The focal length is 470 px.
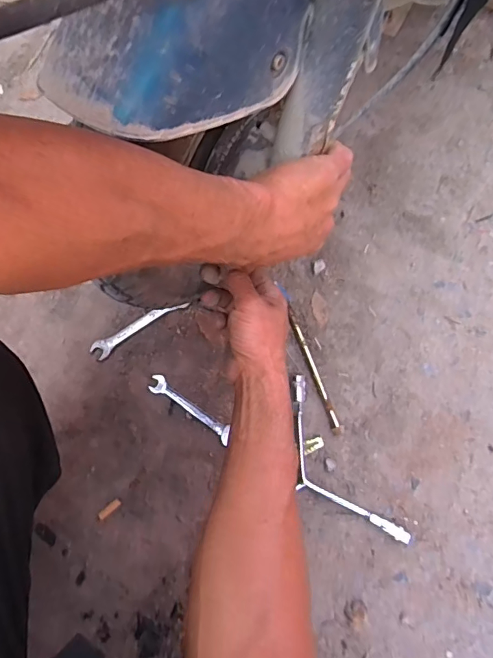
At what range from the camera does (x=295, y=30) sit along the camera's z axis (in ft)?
0.972

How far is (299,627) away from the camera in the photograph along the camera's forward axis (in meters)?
0.336

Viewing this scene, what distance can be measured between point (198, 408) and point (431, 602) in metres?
0.365

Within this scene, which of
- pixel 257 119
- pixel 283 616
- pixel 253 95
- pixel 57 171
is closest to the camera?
pixel 57 171

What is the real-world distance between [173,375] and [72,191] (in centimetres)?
47.6

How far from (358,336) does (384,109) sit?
1.245 feet

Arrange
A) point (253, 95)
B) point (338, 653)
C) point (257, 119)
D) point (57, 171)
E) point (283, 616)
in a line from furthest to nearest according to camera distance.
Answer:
1. point (338, 653)
2. point (257, 119)
3. point (283, 616)
4. point (253, 95)
5. point (57, 171)

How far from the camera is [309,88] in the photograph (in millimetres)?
325

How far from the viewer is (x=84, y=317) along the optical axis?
67.2 cm

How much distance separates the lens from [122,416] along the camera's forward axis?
637mm

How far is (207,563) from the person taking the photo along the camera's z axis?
361 millimetres

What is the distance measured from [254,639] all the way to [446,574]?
14.74 inches

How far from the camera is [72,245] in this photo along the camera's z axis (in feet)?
0.650

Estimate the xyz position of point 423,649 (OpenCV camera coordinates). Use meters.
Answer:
(0.207, 0.377, 0.582)

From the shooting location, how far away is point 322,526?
60.6 cm

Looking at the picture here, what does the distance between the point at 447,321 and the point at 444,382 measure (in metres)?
0.086

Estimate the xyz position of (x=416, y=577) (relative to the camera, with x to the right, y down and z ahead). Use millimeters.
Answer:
(206, 301, 597)

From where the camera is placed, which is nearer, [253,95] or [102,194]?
[102,194]

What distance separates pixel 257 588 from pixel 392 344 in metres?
0.402

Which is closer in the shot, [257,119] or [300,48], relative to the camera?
[300,48]

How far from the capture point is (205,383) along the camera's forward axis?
64.3 centimetres

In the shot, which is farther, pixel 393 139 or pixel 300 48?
pixel 393 139

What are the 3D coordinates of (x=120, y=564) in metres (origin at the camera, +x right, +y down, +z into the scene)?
(-0.159, 0.295, 0.596)
